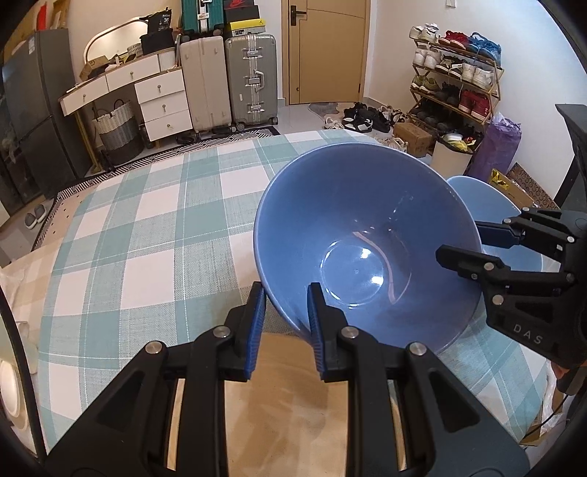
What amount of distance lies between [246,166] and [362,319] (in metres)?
0.32

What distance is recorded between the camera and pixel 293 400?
0.470 ft

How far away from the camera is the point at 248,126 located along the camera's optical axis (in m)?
1.59

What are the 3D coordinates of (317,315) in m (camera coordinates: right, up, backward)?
(0.012, -0.036, -0.088)

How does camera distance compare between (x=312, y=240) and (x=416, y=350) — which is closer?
(x=416, y=350)

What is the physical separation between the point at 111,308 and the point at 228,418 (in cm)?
18.6

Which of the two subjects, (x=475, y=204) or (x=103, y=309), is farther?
(x=475, y=204)

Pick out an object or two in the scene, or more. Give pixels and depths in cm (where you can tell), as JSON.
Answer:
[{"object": "dark blue bowl", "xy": [367, 238], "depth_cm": 21.0}, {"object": "green-and-white checked cloth", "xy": [146, 238], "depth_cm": 27.2}, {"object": "light blue bowl", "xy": [495, 216]}, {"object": "beige plate", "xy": [286, 403], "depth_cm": 14.1}]

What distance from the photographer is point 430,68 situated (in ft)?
3.27

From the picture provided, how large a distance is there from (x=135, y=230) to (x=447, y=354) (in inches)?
16.88

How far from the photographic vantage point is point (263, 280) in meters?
0.11

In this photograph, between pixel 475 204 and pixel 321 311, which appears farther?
pixel 475 204

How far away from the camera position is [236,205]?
0.32 m

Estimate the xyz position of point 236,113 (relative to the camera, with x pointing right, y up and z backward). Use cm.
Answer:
(-37.1, 83.7, -145.4)

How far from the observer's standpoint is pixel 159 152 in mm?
1402

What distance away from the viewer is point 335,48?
5.445 feet

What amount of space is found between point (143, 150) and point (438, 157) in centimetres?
204.7

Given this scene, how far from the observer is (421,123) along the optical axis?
1.33 metres
